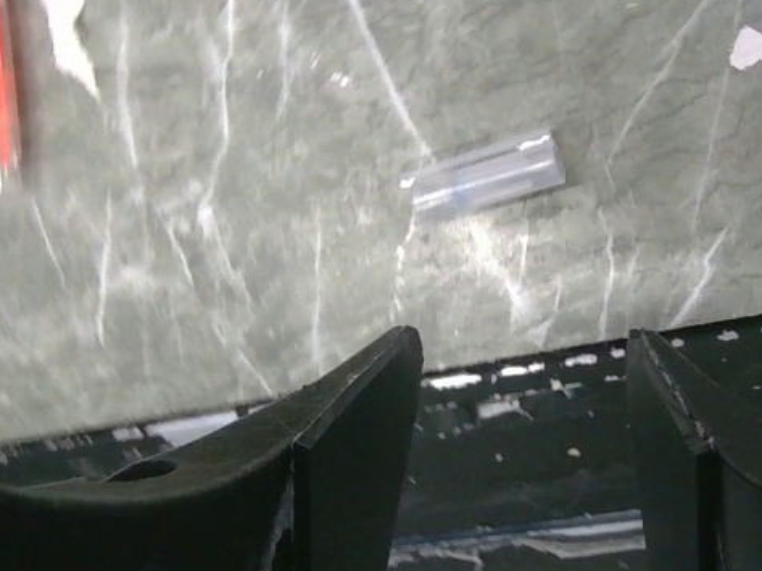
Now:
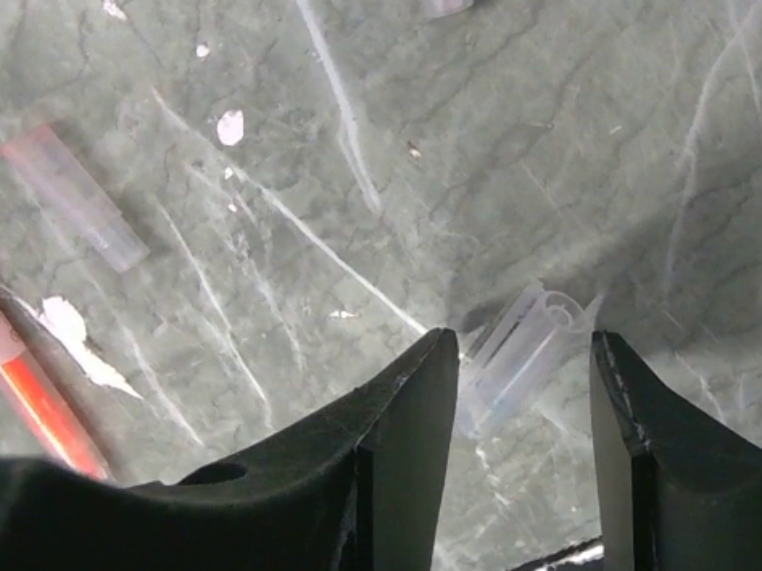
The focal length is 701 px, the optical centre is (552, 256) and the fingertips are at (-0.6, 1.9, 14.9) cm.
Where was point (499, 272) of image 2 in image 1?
[494, 88]
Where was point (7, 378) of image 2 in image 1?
out of view
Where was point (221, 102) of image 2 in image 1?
out of view
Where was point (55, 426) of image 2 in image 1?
out of view
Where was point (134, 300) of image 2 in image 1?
out of view
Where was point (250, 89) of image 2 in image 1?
out of view
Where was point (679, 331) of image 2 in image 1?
[609, 188]
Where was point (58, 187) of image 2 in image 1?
out of view
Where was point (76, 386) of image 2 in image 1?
[34, 61]
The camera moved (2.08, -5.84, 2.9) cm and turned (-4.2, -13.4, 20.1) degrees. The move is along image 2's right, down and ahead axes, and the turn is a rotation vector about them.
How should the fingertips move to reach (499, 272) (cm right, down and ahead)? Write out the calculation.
Same point in image 1: (494, 88)
Lens distortion: small
Corrected for the turn = (494, 88) rotated by (4.2, 13.4, -20.1) degrees = (591, 36)
Shift in y = 36 − 272 = -236 px
Pixels from centre = 36 − 256 = -220 px
Depth = (focal length × move down − pixels from centre × move ahead) ÷ shift = (701 × (-5.84) − (-220) × 2.9) ÷ (-236) = (-4093.84 − (-638)) ÷ (-236) = -3455.84 ÷ (-236) = 14.6 cm
Right of the camera = (x − centre x) × depth ÷ focal length = (499 − 552) × 14.6 ÷ 701 = -1.1 cm
Down from the camera = (y − centre y) × depth ÷ focal length = (272 − 256) × 14.6 ÷ 701 = 0.3 cm
From the fingertips = (right, down, depth) − fingertips = (-1.1, 0.3, 14.6) − (-0.6, 1.9, 14.9) = (-0.5, -1.6, -0.3) cm
Between the fingers? maybe
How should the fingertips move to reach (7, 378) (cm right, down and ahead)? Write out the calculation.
Same point in image 1: out of view, so can't triangulate
Depth by eye ≈ 17.6 cm
Right of the camera ≈ -13.9 cm
Down from the camera ≈ 3.1 cm
From the fingertips = (right, down, depth) − fingertips = (-13.9, 3.1, 17.6) − (-0.6, 1.9, 14.9) = (-13.3, 1.2, 2.7) cm
Between the fingers? no
